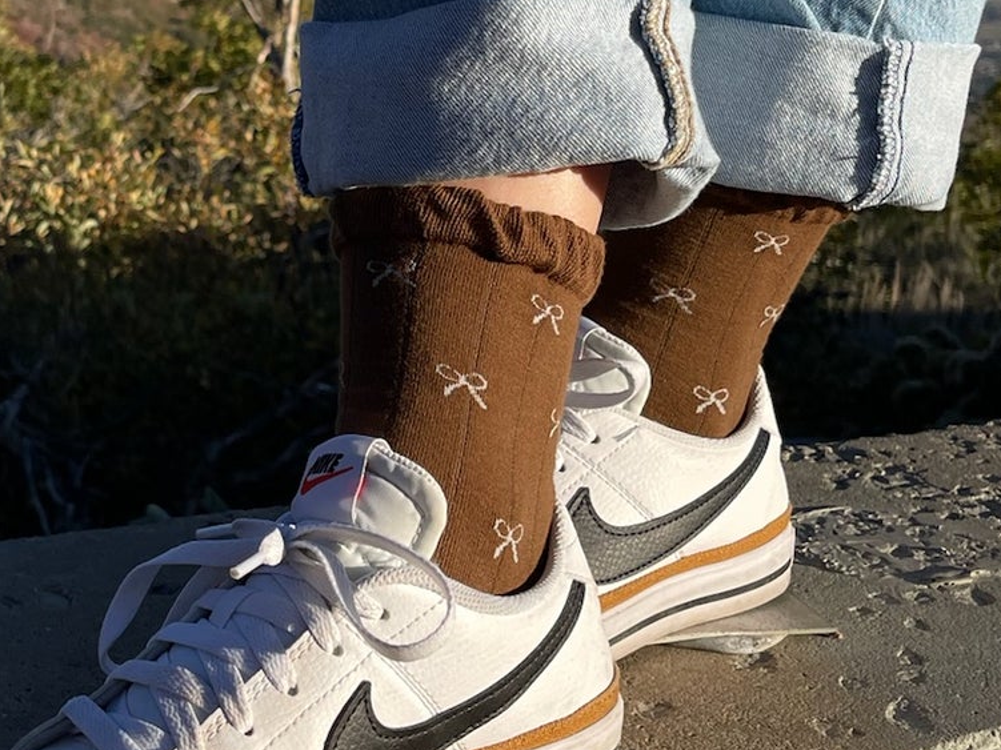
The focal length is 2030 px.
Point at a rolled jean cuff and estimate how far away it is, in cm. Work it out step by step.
Position in the image: (511, 96)
Edges: (304, 96), (689, 96)
Apparent size = 689 - 304 = 385 px
Physical size ~ 11.1 cm
Depth = focal length * physical size / apparent size = 2030 * 11.1 / 385 = 58.5 cm
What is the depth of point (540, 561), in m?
0.637
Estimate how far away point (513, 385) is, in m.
0.620
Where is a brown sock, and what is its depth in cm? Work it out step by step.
Position in the image: (464, 357)
Edges: (428, 183), (511, 589)
Apparent size = sqrt((511 - 428)**2 + (589 - 183)**2) = 414 px
Physical size ~ 12.6 cm
Depth = focal length * physical size / apparent size = 2030 * 12.6 / 414 = 61.8 cm
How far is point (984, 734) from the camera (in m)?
0.682
